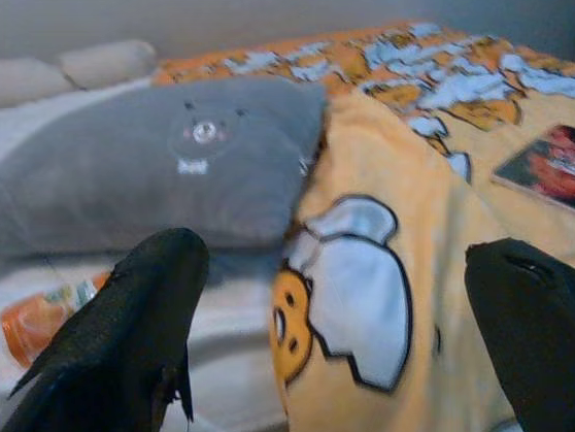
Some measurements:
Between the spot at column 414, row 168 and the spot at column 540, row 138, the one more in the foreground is the spot at column 414, row 168.
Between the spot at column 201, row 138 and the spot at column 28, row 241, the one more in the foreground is the spot at column 201, row 138.
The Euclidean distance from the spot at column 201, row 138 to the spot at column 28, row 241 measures 23.3cm.
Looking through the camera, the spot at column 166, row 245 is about 8.8cm away.
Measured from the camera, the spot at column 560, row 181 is 43.1cm away.
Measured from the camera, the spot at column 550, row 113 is 57.7cm away.
